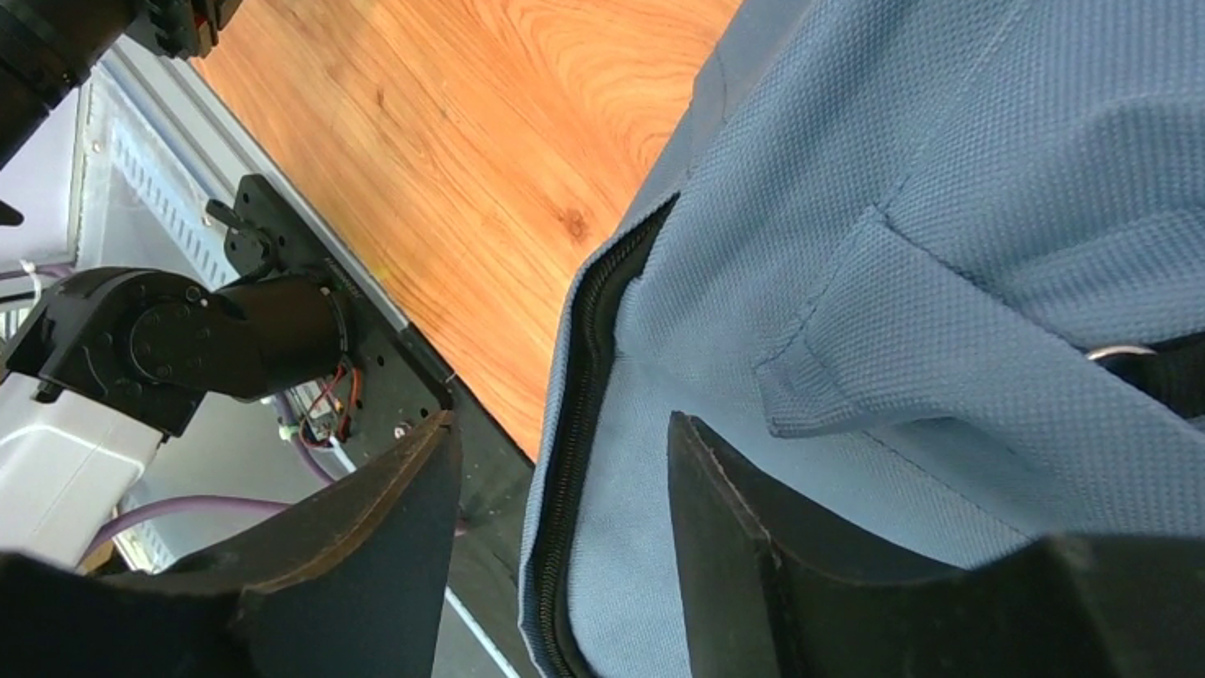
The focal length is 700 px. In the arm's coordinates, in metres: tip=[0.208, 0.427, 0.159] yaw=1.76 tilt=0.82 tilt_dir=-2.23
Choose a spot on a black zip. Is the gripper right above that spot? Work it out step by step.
Black zip: pixel (614, 270)
Where the gripper would land: (638, 370)
Gap right in the picture ≈ 0.002 m
Gap up in the picture ≈ 0.029 m
Picture right, in the arm's axes = (cos(yaw), sin(yaw)) = (cos(1.76), sin(1.76)) = (-0.188, 0.982)
Picture up, in the arm's axes = (-sin(yaw), cos(yaw)) = (-0.982, -0.188)
Move = gap right × picture right + gap up × picture up = 0.002 × (-0.188, 0.982) + 0.029 × (-0.982, -0.188) = (-0.029, -0.003) m
New position = tip + move = (0.208, 0.427) + (-0.029, -0.003) = (0.179, 0.424) m
Length of the move = √((-0.029)² + (-0.003)²) = 0.029 m
Lined up (within 0.02 m)? 0.029 ≥ 0.02, so no
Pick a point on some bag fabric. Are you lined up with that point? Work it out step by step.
Bag fabric: pixel (957, 172)
Where the gripper would land: (638, 370)
Gap right in the picture ≈ 0.070 m
Gap up in the picture ≈ 0.054 m
Picture right, in the arm's axes = (cos(yaw), sin(yaw)) = (cos(1.76), sin(1.76)) = (-0.188, 0.982)
Picture up, in the arm's axes = (-sin(yaw), cos(yaw)) = (-0.982, -0.188)
Move = gap right × picture right + gap up × picture up = 0.070 × (-0.188, 0.982) + 0.054 × (-0.982, -0.188) = (-0.066, 0.059) m
New position = tip + move = (0.208, 0.427) + (-0.066, 0.059) = (0.142, 0.486) m
Length of the move = √((-0.066)² + 0.059²) = 0.089 m
Lined up (within 0.02 m)? 0.089 ≥ 0.02, so no
